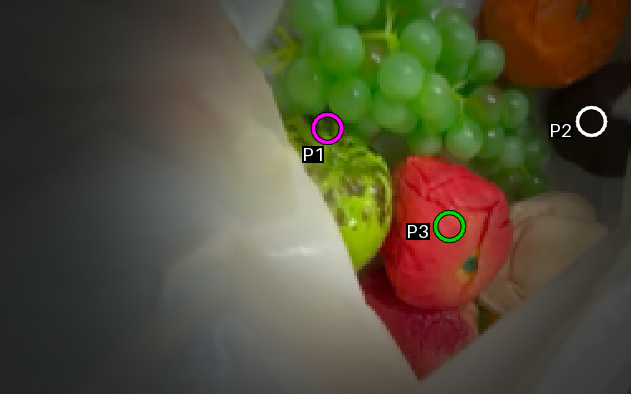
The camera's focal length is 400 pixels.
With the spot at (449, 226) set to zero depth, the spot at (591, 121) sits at 30mm.
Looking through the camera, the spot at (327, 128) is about 181mm away.
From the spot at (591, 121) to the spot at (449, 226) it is 112mm.
